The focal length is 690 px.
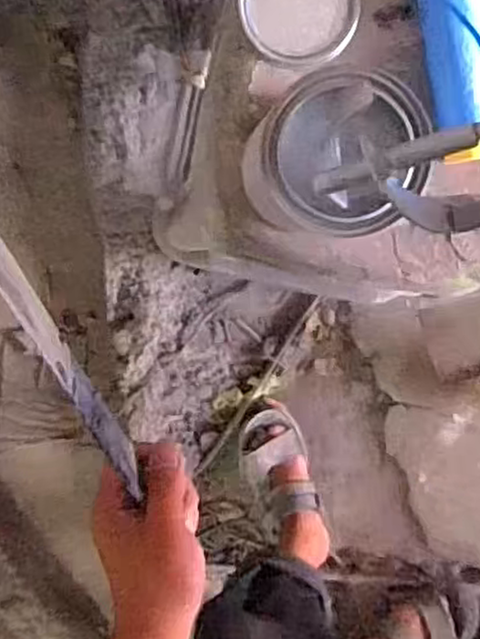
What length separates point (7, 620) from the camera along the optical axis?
1181 millimetres

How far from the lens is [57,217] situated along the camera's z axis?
46.30 inches

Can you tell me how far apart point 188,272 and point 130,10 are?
413 millimetres

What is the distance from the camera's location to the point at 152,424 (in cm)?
113.2

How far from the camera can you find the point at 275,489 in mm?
1114

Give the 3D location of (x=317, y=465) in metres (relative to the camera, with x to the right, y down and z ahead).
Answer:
(0.129, 0.245, 1.196)

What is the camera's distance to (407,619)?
114.2cm

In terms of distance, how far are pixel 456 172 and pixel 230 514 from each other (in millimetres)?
801

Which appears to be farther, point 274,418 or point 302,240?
point 274,418

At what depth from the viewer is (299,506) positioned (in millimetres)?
1087

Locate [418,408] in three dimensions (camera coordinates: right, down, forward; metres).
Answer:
(0.289, 0.144, 1.156)

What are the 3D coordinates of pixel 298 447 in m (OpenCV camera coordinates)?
(0.096, 0.209, 1.165)

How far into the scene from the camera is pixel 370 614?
1159 mm

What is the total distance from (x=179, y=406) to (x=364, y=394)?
0.305 meters

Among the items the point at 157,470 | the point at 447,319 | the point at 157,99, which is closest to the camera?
the point at 447,319

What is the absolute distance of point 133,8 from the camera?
3.271 ft

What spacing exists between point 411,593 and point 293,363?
409 mm

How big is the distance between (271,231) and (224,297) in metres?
0.560

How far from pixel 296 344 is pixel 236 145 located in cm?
62.5

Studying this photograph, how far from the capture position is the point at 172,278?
109.9 cm

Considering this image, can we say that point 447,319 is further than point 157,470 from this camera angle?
No

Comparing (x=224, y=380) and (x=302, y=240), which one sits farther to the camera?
(x=224, y=380)

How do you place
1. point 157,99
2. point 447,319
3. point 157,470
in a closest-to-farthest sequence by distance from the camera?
point 447,319 → point 157,470 → point 157,99
